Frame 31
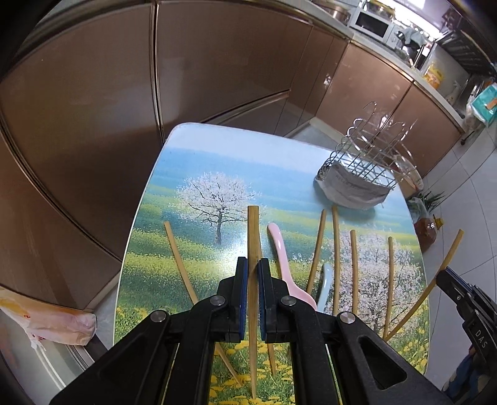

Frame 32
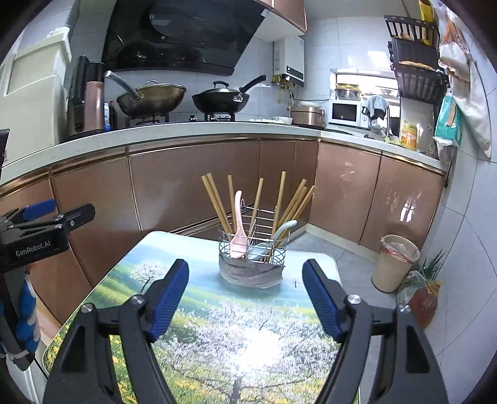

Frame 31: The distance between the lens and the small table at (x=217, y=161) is 0.324 meters.
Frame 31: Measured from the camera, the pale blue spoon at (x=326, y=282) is 0.244 meters away.
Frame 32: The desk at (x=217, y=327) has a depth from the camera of 0.311 meters.
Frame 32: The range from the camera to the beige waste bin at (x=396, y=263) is 0.749 meters.
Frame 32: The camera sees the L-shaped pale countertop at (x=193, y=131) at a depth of 0.579 meters.
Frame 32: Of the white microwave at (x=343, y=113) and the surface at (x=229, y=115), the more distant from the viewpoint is the white microwave at (x=343, y=113).
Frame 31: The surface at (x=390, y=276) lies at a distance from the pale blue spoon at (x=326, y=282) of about 0.161 meters.
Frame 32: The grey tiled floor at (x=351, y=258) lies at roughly 1.160 meters from the camera.
